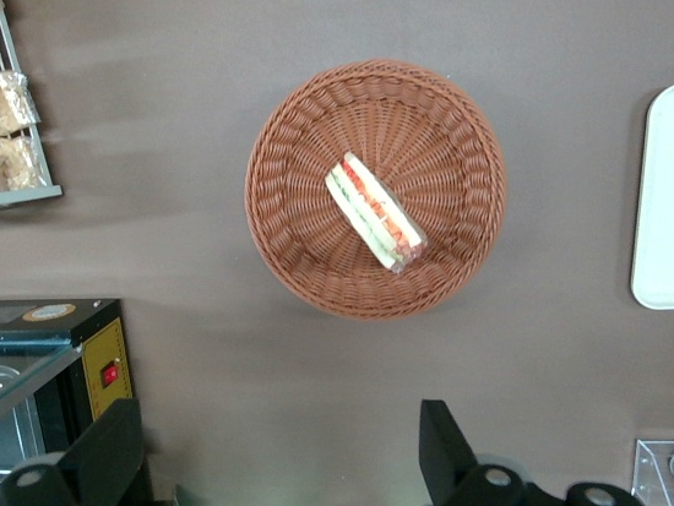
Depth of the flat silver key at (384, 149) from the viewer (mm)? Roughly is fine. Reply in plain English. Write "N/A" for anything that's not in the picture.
N/A
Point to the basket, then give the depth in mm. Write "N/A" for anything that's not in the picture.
(293, 218), 592 mm
